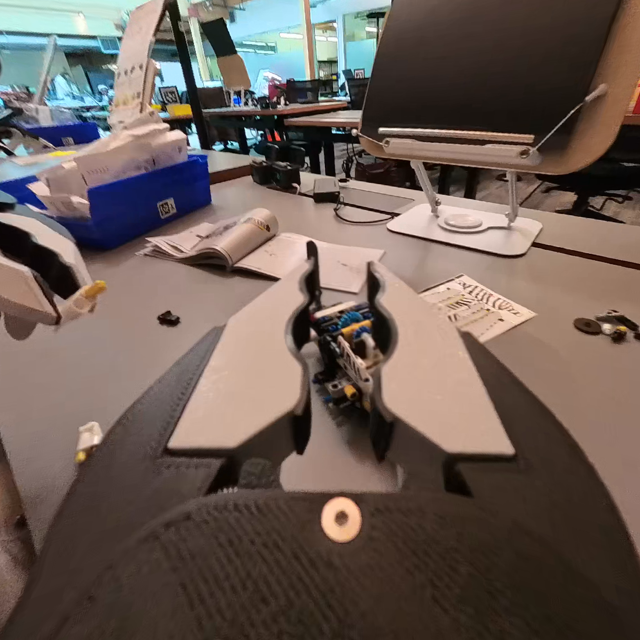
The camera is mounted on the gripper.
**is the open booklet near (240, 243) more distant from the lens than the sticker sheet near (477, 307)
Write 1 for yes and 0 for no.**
1

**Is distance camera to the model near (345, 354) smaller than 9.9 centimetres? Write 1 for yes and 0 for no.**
0

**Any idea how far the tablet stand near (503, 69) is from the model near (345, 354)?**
About 40.0 centimetres.

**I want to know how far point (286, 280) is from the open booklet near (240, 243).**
About 38.7 centimetres.

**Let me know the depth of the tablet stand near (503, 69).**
About 35.3 centimetres.

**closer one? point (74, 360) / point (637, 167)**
Point (74, 360).

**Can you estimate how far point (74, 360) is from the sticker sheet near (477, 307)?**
About 41.8 centimetres.

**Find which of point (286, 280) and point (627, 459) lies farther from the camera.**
Point (627, 459).

